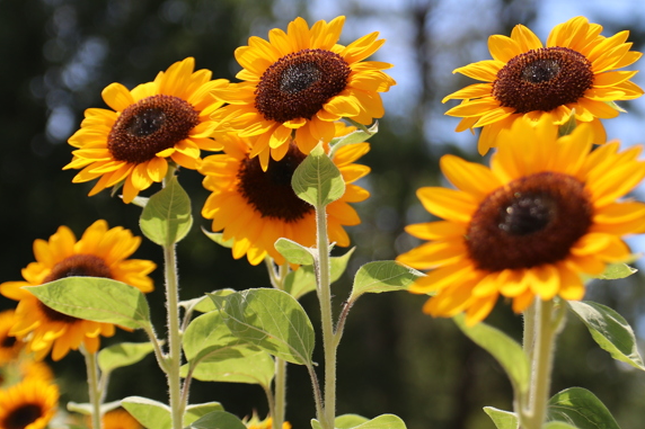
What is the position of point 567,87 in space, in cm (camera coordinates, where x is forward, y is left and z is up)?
(120, -36, 19)

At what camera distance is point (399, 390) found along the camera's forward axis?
13.3m

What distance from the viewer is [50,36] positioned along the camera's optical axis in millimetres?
13435

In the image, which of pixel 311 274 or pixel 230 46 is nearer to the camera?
pixel 311 274

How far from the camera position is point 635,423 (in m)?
21.6

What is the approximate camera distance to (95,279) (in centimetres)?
114

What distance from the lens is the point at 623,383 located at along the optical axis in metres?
16.7

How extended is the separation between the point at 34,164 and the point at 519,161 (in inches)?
494

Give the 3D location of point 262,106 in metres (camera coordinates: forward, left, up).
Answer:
(1.21, 0.09, 0.16)

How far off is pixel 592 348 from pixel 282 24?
8397 mm

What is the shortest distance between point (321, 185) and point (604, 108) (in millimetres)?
420

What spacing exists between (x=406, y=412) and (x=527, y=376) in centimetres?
1277

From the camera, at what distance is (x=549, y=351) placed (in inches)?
32.6

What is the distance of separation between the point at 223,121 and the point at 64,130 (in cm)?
1263

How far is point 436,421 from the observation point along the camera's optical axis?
51.4 ft

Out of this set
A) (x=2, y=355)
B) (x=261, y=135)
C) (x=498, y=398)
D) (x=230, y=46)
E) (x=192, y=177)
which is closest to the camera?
(x=261, y=135)

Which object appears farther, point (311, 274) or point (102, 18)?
point (102, 18)

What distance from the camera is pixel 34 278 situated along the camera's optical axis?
5.21 ft

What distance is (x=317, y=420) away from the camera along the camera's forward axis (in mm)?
1125

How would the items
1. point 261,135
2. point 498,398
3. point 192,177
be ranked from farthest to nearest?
point 498,398 → point 192,177 → point 261,135

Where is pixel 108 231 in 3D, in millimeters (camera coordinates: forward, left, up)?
(1749, 454, -36)

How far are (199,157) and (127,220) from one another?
9.91 meters

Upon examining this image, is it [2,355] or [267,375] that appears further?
[2,355]
